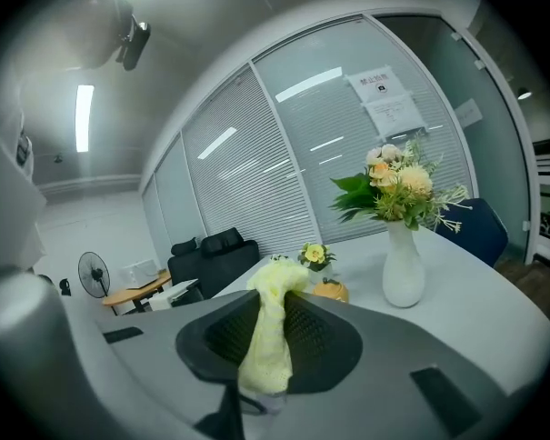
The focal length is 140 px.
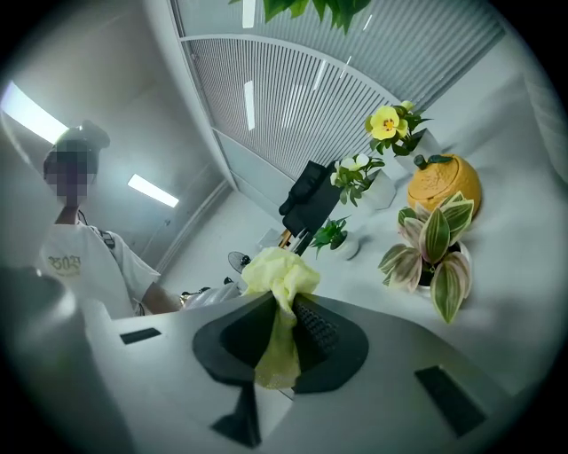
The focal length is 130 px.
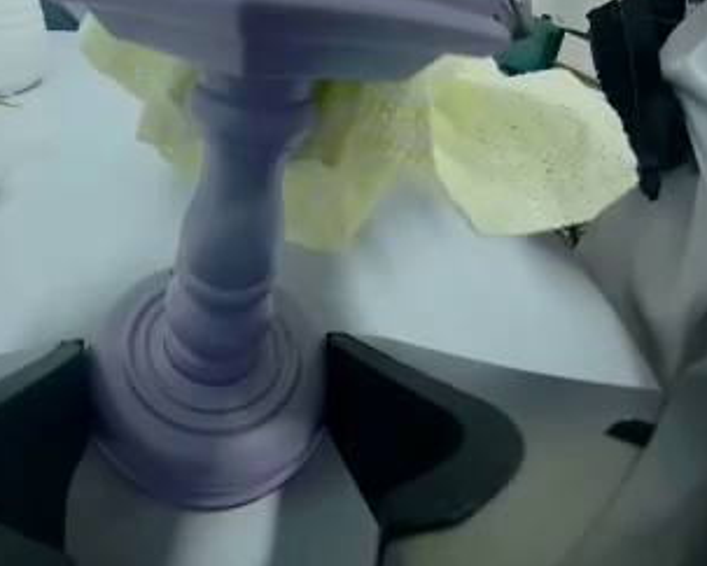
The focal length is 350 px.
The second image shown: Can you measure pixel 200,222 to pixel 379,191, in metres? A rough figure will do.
Best guess: 3.98m.
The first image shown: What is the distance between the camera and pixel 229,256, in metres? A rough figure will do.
Close to 1.01m.
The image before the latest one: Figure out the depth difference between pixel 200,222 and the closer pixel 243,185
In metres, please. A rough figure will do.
Just about 0.48m.
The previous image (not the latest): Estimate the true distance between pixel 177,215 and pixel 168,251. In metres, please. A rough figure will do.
It's about 1.13m.
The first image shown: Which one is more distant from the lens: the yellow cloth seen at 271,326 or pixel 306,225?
I think pixel 306,225.
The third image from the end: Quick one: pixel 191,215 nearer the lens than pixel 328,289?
no
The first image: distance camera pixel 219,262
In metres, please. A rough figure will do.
About 0.99m from the camera.
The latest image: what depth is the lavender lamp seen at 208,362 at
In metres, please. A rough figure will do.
About 0.07m from the camera.
